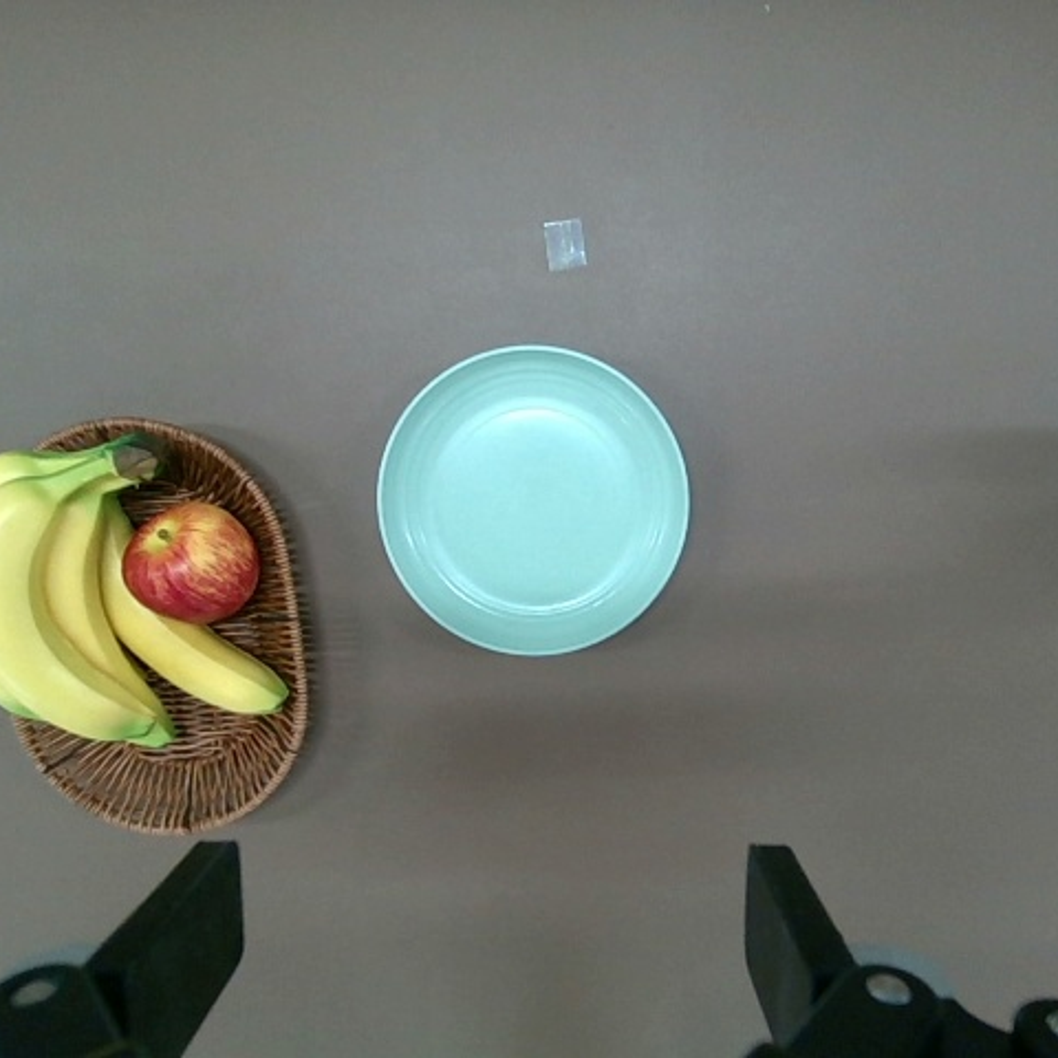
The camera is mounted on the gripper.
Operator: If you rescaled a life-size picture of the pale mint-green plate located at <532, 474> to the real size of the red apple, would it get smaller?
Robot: Yes.
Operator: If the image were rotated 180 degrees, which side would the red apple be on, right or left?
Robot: Right.
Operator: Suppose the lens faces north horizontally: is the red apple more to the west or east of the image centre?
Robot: West.
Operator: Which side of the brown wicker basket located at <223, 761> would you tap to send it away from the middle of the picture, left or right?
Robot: Right.
